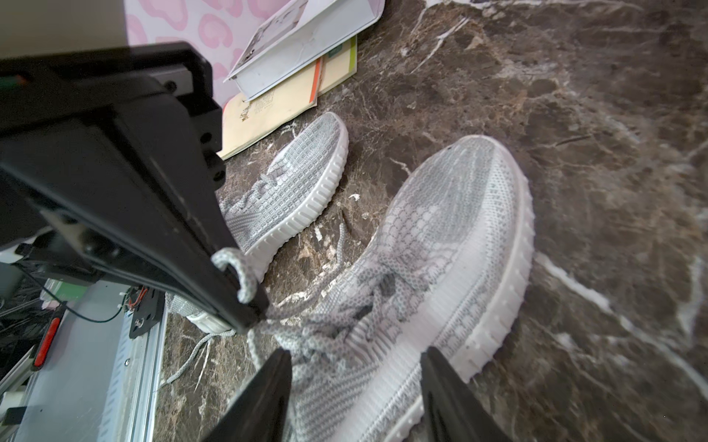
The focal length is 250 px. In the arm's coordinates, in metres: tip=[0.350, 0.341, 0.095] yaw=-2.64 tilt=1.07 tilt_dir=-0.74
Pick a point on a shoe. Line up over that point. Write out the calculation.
Shoe: at (433, 286)
Going straight down, the gripper lands at: (388, 365)
Error right in the image ≈ 0.025 m
Error up in the image ≈ 0.034 m
Image right, in the arm's axes = (cos(yaw), sin(yaw)) = (cos(-2.64), sin(-2.64)) = (-0.877, -0.481)
Image up, in the arm's axes = (-sin(yaw), cos(yaw)) = (0.481, -0.877)
Move = error right * image right + error up * image up = 0.025 * (-0.877, -0.481) + 0.034 * (0.481, -0.877) = (-0.006, -0.042) m
Goal = tip + move = (0.350, 0.341) + (-0.006, -0.042) = (0.344, 0.299) m
Length of the move = sqrt((-0.006)^2 + (-0.042)^2) = 0.042 m
Lined up to begin with (within 0.02 m)? 0.042 >= 0.02, so no
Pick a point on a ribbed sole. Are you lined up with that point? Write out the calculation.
Ribbed sole: at (261, 252)
Going straight down, the gripper lands at: (388, 365)
Error right in the image ≈ -0.141 m
Error up in the image ≈ 0.093 m
Image right, in the arm's axes = (cos(yaw), sin(yaw)) = (cos(-2.64), sin(-2.64)) = (-0.877, -0.481)
Image up, in the arm's axes = (-sin(yaw), cos(yaw)) = (0.481, -0.877)
Move = error right * image right + error up * image up = -0.141 * (-0.877, -0.481) + 0.093 * (0.481, -0.877) = (0.168, -0.014) m
Goal = tip + move = (0.350, 0.341) + (0.168, -0.014) = (0.518, 0.327) m
Length of the move = sqrt(0.168^2 + (-0.014)^2) = 0.169 m
Lined up (within 0.02 m)? 0.169 >= 0.02, so no
